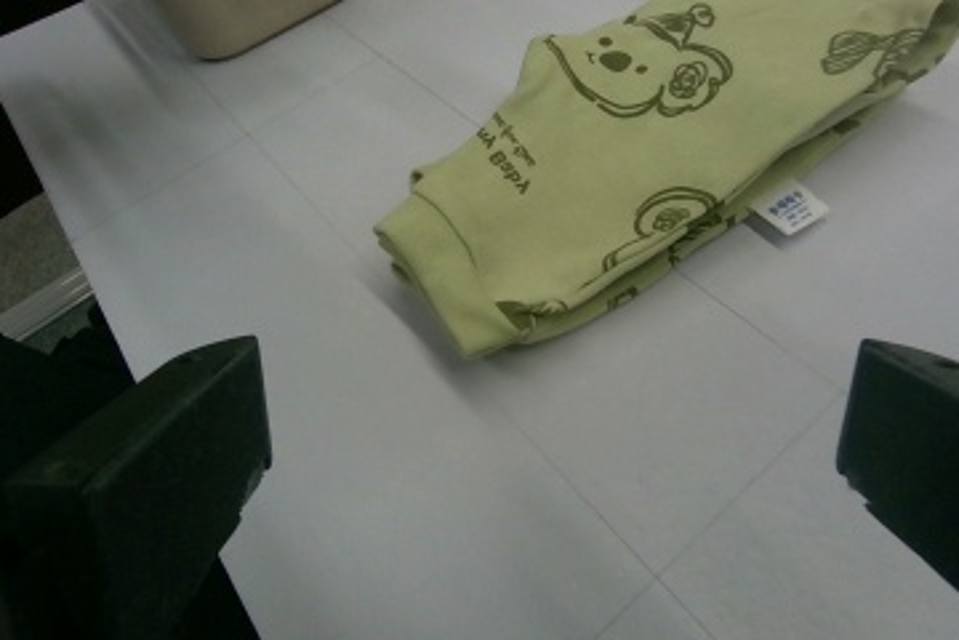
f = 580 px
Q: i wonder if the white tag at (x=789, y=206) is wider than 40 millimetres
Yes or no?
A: no
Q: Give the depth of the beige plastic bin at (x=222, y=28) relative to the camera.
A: 34.9 centimetres
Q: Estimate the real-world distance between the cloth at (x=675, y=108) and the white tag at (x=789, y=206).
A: 6.3 centimetres
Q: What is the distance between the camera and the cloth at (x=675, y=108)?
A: 24.6 centimetres
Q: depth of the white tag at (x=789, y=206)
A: 23.7 centimetres
